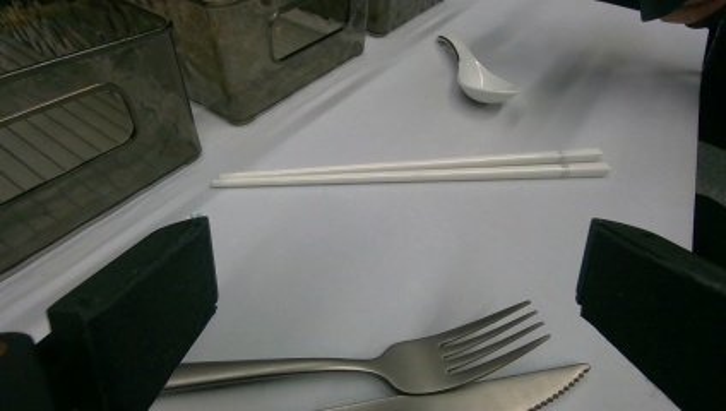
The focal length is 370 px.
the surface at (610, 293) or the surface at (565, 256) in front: The surface at (610, 293)
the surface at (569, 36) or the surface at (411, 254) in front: The surface at (411, 254)
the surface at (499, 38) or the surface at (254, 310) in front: The surface at (254, 310)
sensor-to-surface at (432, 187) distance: 0.225 meters
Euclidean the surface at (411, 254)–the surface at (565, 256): 0.084 meters
